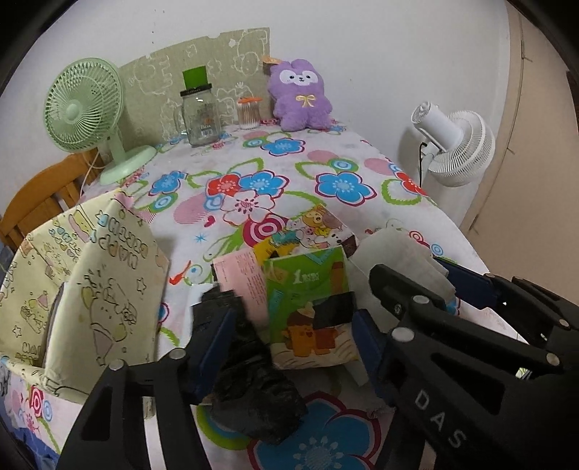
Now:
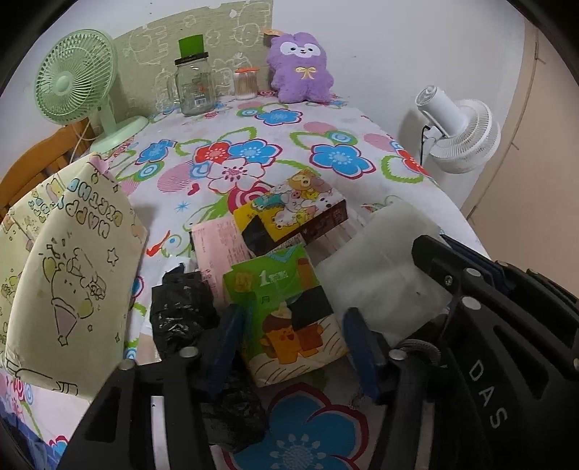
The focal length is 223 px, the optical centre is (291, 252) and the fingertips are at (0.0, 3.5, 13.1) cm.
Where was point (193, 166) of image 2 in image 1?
[206, 198]
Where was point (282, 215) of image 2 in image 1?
[297, 250]
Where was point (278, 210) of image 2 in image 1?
[294, 246]
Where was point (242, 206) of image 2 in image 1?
[261, 242]
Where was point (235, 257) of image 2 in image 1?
[254, 284]
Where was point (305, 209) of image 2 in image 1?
[318, 245]
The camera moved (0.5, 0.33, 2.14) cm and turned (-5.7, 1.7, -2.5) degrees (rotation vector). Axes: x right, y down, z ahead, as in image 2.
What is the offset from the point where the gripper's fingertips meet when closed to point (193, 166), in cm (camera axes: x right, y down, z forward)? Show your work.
In image 1: (206, 198)
Lens distortion: too large to triangulate
Depth ~ 24.7 cm
Right of the camera ~ -12.5 cm
Down from the camera ~ -11.0 cm
From the fingertips = (right, down, depth) - fingertips = (-12.5, -11.0, 24.7) - (0.0, 3.5, 13.1) = (-12.5, -14.5, 11.6) cm
Is that point where the fingertips would close? no
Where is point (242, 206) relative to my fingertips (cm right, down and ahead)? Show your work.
In image 1: (261, 242)
Lens distortion: too large to triangulate
Depth ~ 16.2 cm
Right of the camera = (x - centre x) * depth / focal length = (242 - 291) * 16.2 / 223 = -3.6 cm
Down from the camera = (y - centre y) * depth / focal length = (206 - 252) * 16.2 / 223 = -3.3 cm
From the fingertips = (right, down, depth) - fingertips = (-3.6, -3.3, 16.2) - (0.0, 3.5, 13.1) = (-3.6, -6.8, 3.1) cm
Is that point where the fingertips would close? no
